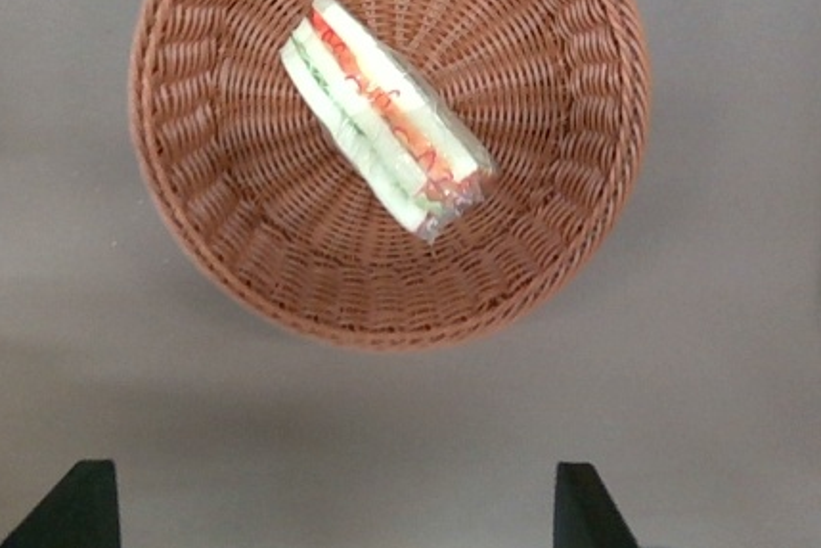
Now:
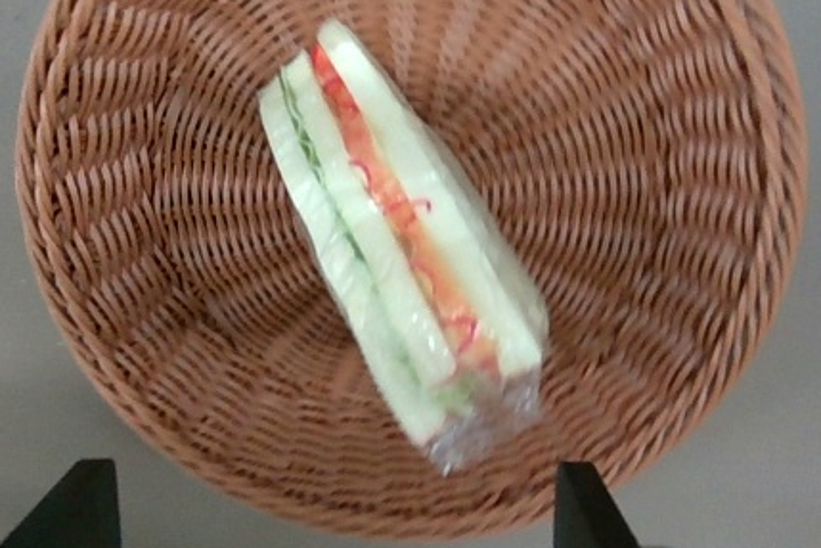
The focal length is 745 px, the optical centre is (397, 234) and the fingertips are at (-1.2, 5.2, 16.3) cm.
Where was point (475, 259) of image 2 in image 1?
[429, 116]
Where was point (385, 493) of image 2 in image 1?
[410, 318]
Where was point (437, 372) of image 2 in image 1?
[417, 185]
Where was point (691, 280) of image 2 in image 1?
[592, 131]
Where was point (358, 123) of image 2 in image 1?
[347, 53]
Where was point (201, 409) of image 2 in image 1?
[274, 279]
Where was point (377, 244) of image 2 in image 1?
[369, 121]
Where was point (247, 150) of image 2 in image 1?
[278, 93]
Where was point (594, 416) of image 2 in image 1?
[545, 238]
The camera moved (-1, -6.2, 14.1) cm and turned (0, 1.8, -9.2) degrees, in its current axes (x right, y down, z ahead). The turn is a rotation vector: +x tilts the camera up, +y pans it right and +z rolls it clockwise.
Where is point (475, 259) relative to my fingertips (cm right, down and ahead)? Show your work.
In image 1: (429, 116)
Lens distortion: small
With the camera's turn undone = (429, 116) rotated by (0, -1.8, 9.2) degrees = (424, 121)
Parallax in y = 121 − 259 = -138 px
Pixels from centre = 121 − 234 = -113 px
Depth = (focal length × move down − pixels from centre × move ahead) ÷ parallax = (745 × (-6.2) − (-113) × 14.1) ÷ (-138) = (-4619 − (-1593.3)) ÷ (-138) = -3025.7 ÷ (-138) = 21.9 cm
Right of the camera = (x − centre x) × depth ÷ focal length = (475 − 397) × 21.9 ÷ 745 = 2.3 cm
Down from the camera = (y − centre y) × depth ÷ focal length = (259 − 234) × 21.9 ÷ 745 = 0.7 cm
Offset = (right, down, depth) − fingertips = (2.3, 0.7, 21.9) − (-1.2, 5.2, 16.3) = (3.5, -4.5, 5.6) cm
Is that point where the fingertips would close? no
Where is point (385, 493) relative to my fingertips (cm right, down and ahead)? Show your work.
In image 1: (410, 318)
Lens distortion: small
With the camera's turn undone = (410, 318) rotated by (0, -1.8, 9.2) degrees = (373, 317)
Parallax in y = 317 − 493 = -176 px
Pixels from centre = 317 − 234 = 83 px
Depth = (focal length × move down − pixels from centre × move ahead) ÷ parallax = (745 × (-6.2) − 83 × 14.1) ÷ (-176) = (-4619 − 1170.3) ÷ (-176) = -5789.3 ÷ (-176) = 32.9 cm
Right of the camera = (x − centre x) × depth ÷ focal length = (385 − 397) × 32.9 ÷ 745 = -0.5 cm
Down from the camera = (y − centre y) × depth ÷ focal length = (493 − 234) × 32.9 ÷ 745 = 11.4 cm
Offset = (right, down, depth) − fingertips = (-0.5, 11.4, 32.9) − (-1.2, 5.2, 16.3) = (0.7, 6.2, 16.6) cm
Is that point where the fingertips would close? no
